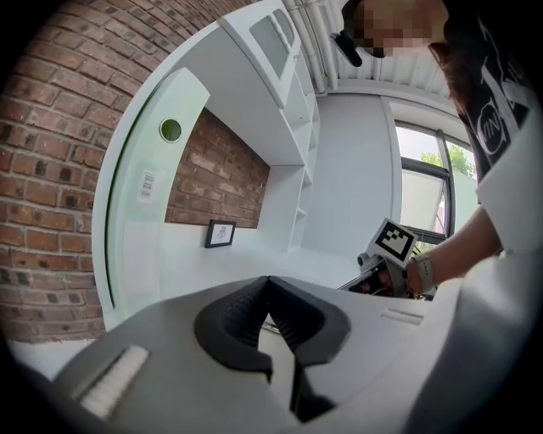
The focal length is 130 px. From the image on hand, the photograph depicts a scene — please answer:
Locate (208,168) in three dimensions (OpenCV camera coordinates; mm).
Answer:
(-266, -205, 504)

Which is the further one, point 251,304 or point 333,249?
point 333,249

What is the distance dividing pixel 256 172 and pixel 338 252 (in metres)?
0.994

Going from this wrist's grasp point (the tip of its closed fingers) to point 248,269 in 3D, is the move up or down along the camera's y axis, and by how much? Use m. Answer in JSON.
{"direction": "down", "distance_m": 0.112}

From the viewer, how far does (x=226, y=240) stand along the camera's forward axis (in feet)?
1.824

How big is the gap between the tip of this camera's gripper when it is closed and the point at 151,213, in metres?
0.148

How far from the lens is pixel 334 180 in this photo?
1163 mm

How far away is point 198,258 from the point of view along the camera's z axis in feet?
1.118

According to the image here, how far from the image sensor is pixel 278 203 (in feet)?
2.464

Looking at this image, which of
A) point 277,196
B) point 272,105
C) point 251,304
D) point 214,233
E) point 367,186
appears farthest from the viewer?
point 367,186

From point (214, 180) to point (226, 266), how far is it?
0.390 m

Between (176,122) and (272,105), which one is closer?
(176,122)

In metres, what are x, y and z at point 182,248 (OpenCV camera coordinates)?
(-0.288, 0.110, 0.371)

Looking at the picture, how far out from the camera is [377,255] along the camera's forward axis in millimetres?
160

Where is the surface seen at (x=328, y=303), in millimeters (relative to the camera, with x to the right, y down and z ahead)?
(34, 51, 62)

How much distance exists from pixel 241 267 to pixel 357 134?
165.4 centimetres

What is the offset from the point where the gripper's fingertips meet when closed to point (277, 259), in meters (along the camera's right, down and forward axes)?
(0.023, 0.136, 0.420)

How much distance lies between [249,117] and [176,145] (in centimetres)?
39.7

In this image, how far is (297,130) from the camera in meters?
0.735

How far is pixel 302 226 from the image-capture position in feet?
3.088

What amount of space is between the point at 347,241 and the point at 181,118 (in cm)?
129.9

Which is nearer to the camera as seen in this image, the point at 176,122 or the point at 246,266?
the point at 176,122

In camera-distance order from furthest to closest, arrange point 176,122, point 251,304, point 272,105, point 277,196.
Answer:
point 277,196 > point 272,105 > point 176,122 > point 251,304

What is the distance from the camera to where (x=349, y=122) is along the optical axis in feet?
3.759

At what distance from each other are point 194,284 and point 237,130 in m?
0.580

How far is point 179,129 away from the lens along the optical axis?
4.55 inches

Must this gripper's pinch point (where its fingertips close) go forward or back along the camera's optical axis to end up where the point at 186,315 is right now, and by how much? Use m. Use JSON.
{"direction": "back", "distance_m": 0.063}
